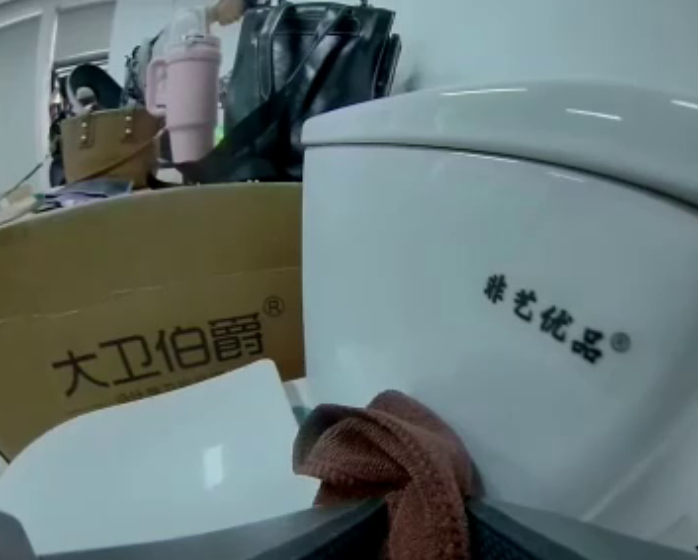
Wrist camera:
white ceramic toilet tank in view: YES
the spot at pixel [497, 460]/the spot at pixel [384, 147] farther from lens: spot at pixel [384, 147]
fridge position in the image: Fridge not visible
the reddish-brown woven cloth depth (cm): 9.4
